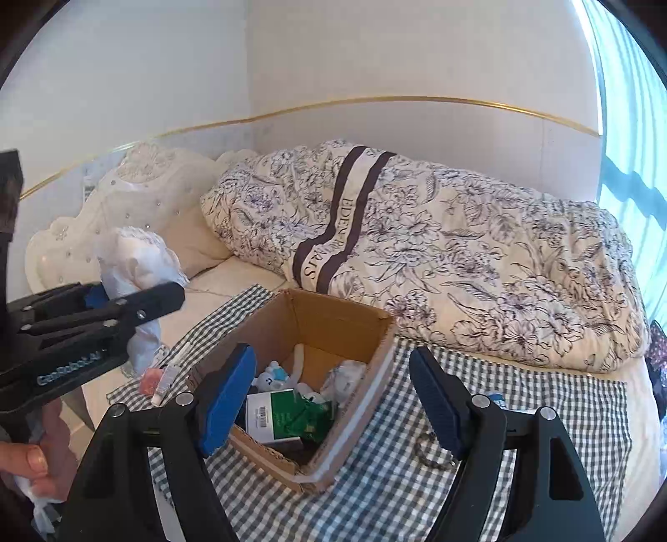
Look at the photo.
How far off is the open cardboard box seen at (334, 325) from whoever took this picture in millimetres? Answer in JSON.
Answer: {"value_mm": 473}
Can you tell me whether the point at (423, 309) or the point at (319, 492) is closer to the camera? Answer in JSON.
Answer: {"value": "point at (319, 492)"}
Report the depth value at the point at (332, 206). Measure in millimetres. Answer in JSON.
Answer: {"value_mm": 832}
